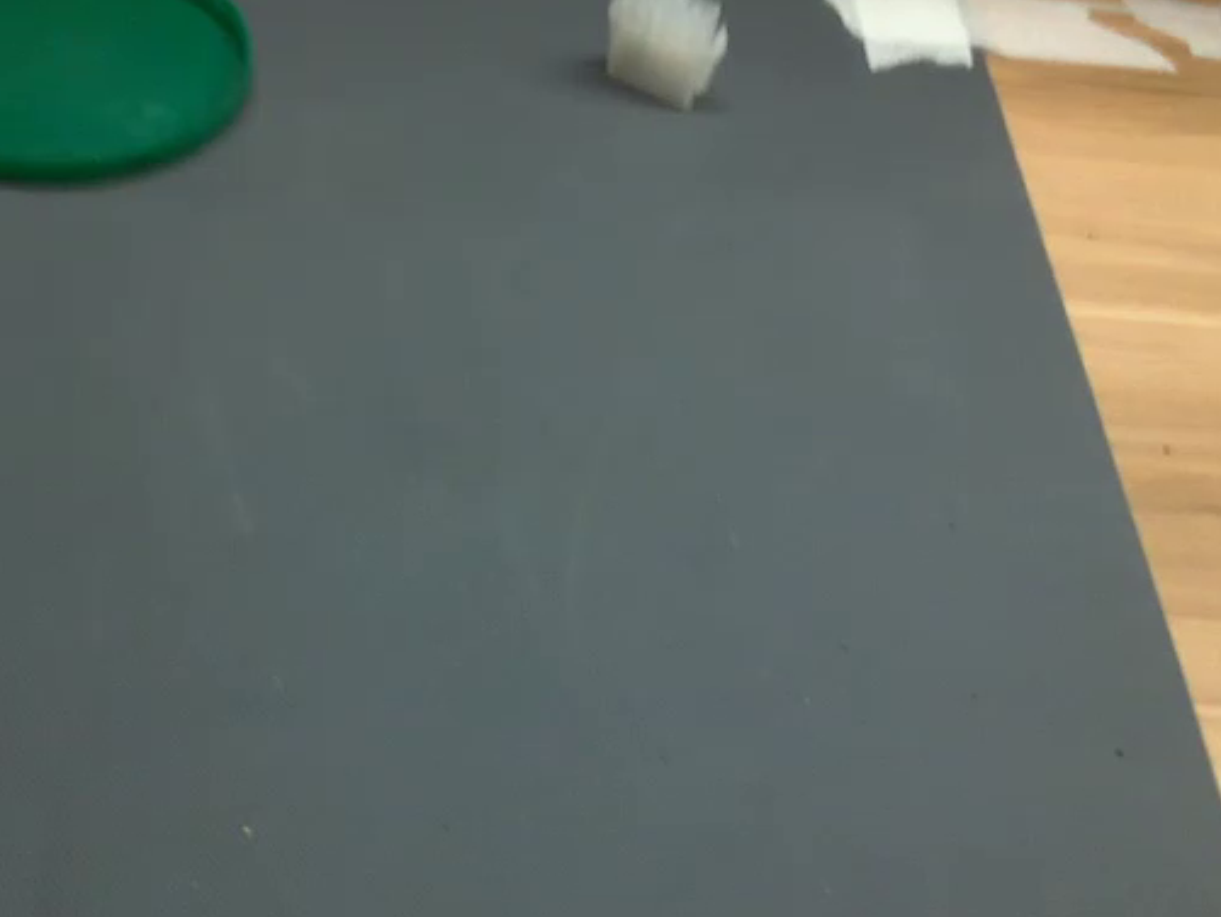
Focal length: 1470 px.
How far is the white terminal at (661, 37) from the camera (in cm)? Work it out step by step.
Physical size: about 3.2 cm
Opposite edges: (608, 13), (716, 63)
Apparent size = sqrt((716 - 608)^2 + (63 - 13)^2) = 119 px
Depth = focal length * physical size / apparent size = 1470 * 3.2 / 119 = 39.5 cm
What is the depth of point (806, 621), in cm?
28.3
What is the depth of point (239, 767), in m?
0.251
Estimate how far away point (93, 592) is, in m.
0.270
